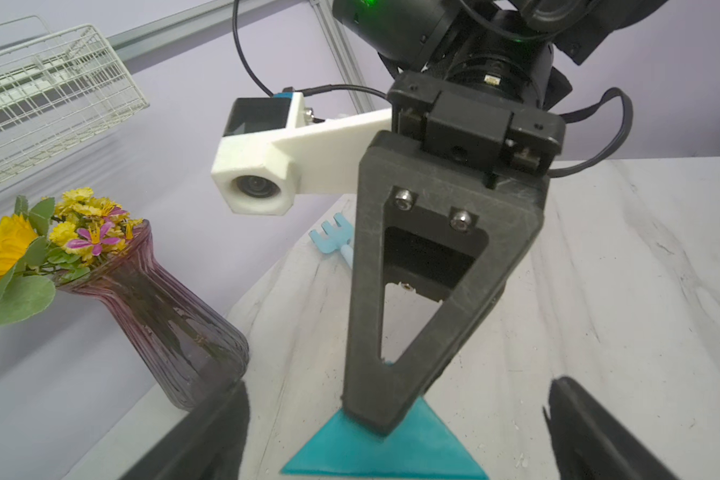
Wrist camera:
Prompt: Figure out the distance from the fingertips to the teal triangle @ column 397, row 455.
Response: 2.1cm

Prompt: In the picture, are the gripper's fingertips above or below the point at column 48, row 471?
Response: above

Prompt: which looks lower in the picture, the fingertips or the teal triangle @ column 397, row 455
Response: the teal triangle @ column 397, row 455

